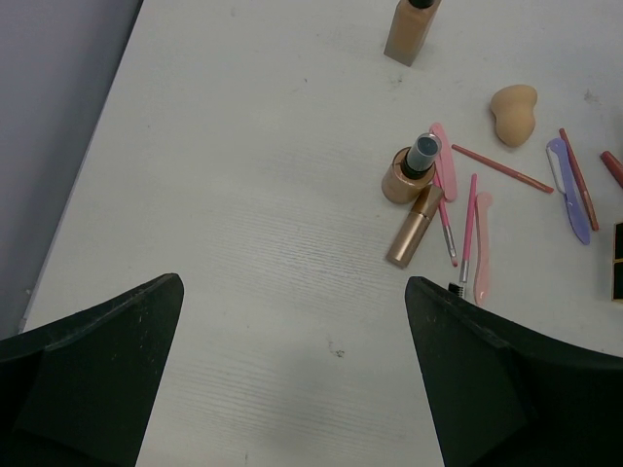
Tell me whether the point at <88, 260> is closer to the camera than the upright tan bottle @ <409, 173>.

No

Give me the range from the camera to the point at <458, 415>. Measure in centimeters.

It's about 9.9 cm away.

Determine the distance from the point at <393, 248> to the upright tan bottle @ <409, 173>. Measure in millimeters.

My estimate is 71 mm.

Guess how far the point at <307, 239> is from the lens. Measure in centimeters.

35.3 cm from the camera.

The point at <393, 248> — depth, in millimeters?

338 mm or so.

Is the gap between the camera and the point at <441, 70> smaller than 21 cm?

No

